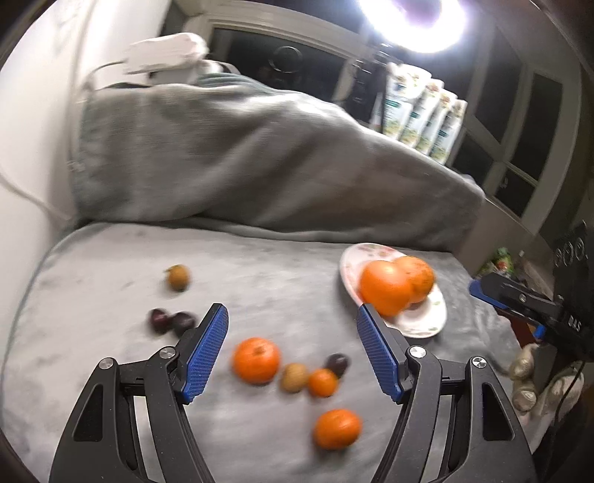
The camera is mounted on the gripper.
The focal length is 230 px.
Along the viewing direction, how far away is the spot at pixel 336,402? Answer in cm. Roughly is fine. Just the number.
17

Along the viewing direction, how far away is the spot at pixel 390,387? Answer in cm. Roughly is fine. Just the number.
7

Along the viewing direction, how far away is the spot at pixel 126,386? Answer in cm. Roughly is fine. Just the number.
6

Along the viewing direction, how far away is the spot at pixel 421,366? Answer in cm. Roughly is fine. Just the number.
6

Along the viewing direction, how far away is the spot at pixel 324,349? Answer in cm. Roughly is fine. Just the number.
22

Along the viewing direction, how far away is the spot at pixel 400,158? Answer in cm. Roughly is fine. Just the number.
32

